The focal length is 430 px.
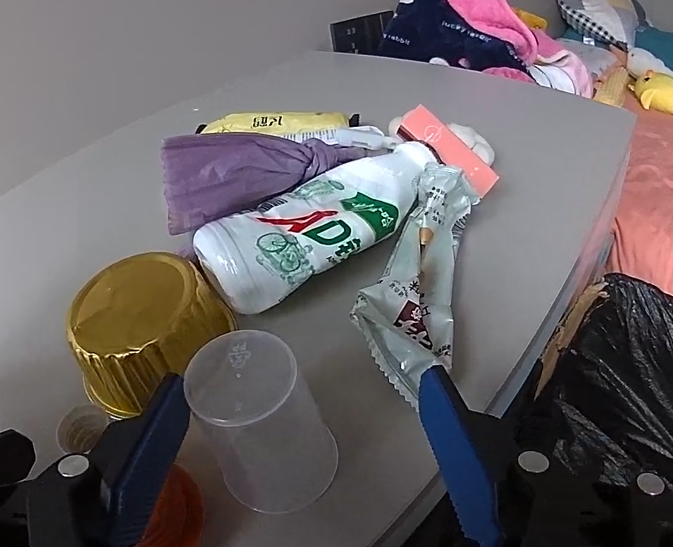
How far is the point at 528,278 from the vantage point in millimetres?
208

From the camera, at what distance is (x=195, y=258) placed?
19.9 cm

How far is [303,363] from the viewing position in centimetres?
18.4

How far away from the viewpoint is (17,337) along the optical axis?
8.29 inches

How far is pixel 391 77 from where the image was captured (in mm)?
481

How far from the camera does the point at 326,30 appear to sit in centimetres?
64.2

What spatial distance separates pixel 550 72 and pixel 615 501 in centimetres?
91.8

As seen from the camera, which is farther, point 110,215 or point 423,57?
point 423,57

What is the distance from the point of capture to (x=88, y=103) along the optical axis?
16.59 inches

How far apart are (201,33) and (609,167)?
1.640 feet

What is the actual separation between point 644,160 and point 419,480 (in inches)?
41.70

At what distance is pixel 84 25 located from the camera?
371 mm

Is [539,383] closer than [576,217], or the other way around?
[576,217]

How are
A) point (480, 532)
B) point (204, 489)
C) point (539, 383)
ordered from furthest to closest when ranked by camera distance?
point (539, 383)
point (204, 489)
point (480, 532)

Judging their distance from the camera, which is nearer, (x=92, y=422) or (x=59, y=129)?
(x=92, y=422)

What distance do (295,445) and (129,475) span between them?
0.180 feet

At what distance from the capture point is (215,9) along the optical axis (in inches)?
19.16

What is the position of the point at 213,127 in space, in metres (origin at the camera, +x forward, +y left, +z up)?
(0.343, 0.103, 0.125)

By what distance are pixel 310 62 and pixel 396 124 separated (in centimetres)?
36.1

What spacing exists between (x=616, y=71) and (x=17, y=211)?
68.15 inches

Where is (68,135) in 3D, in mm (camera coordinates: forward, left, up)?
(418, 312, 162)

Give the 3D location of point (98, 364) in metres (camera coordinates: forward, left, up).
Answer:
(0.151, 0.094, -0.037)

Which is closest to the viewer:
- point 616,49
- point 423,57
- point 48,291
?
point 48,291
